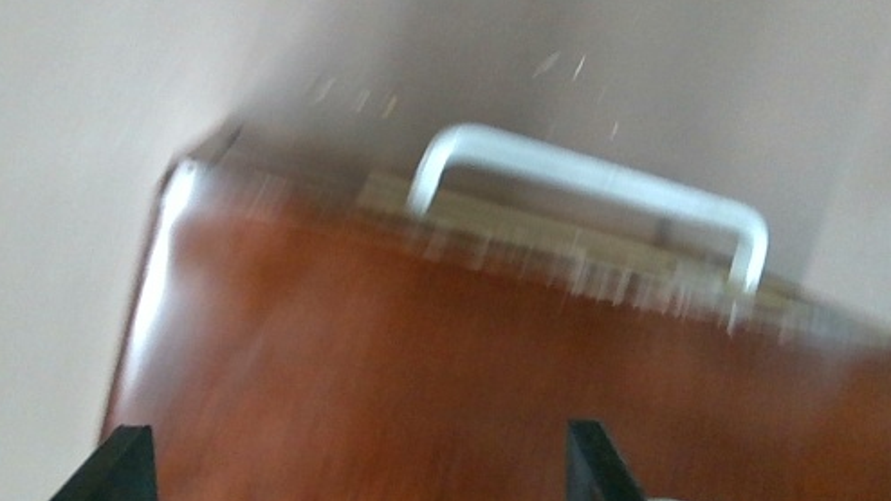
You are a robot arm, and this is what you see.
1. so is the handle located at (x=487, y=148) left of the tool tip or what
no
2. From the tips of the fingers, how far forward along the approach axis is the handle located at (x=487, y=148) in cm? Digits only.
14.9
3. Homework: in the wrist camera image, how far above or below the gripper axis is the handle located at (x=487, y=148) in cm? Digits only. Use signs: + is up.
6.5
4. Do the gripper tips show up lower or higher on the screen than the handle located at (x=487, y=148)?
lower
